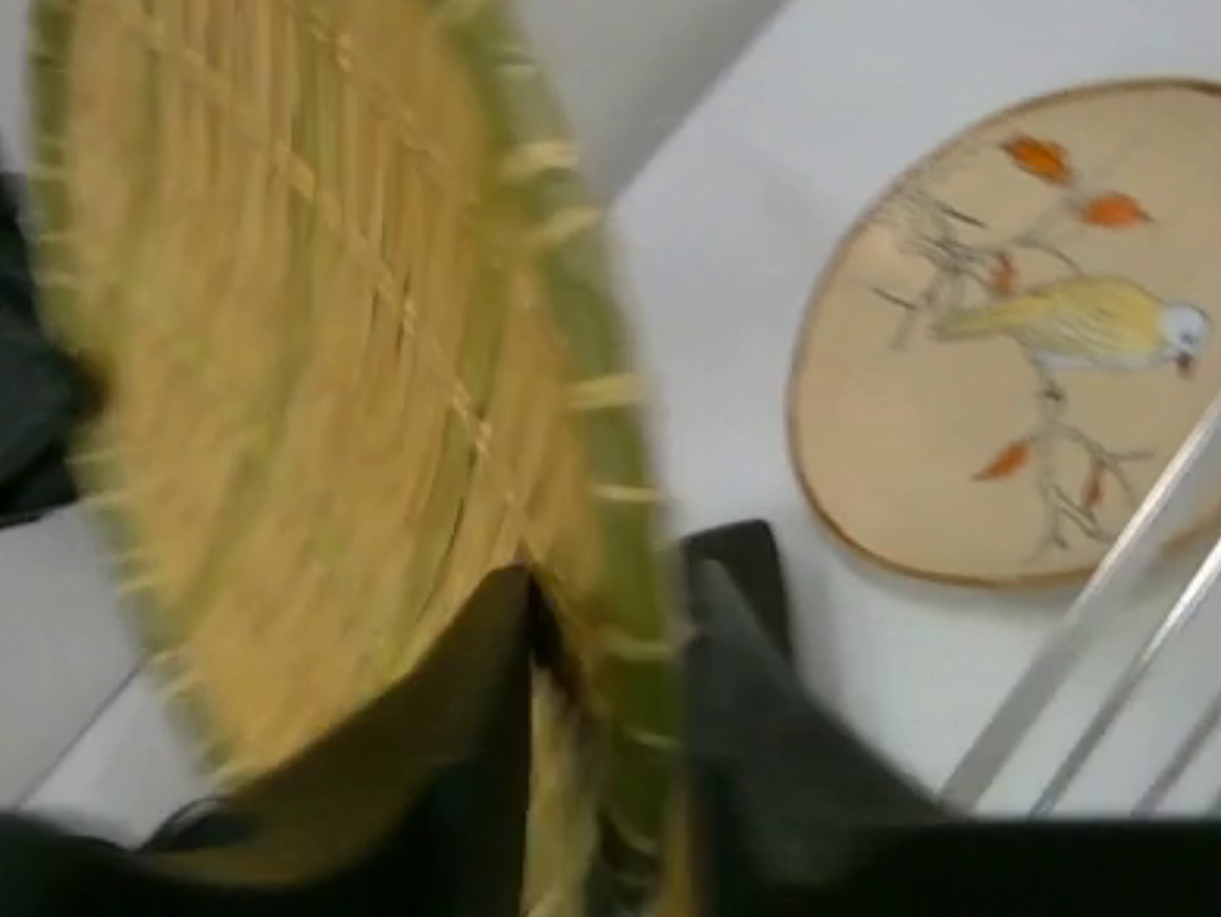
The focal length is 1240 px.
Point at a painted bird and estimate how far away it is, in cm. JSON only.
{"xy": [1075, 320], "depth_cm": 42.5}
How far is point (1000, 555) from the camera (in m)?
0.397
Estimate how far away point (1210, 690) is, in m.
0.349
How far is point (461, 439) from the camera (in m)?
0.150
